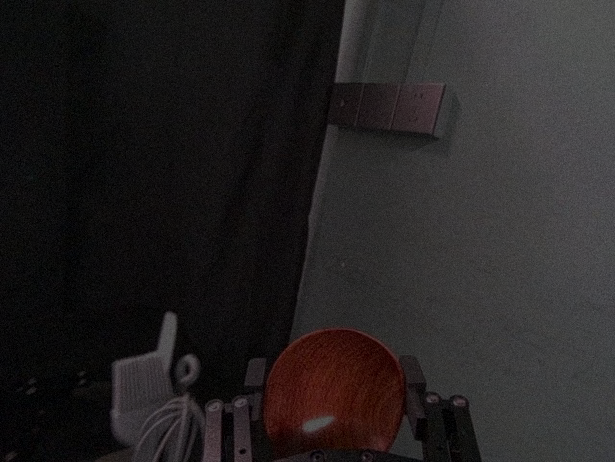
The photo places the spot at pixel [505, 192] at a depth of 23.4 inches.
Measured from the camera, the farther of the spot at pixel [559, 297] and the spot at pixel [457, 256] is the spot at pixel [457, 256].
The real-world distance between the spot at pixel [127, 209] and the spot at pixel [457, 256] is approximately 24.5 inches.
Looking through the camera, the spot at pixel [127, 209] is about 29.0 inches away.
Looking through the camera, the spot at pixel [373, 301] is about 30.7 inches away.
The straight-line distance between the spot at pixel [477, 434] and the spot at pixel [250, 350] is 20.5 inches.
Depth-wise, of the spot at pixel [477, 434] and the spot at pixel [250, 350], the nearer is the spot at pixel [477, 434].
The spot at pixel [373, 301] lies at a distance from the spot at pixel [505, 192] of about 13.0 inches.
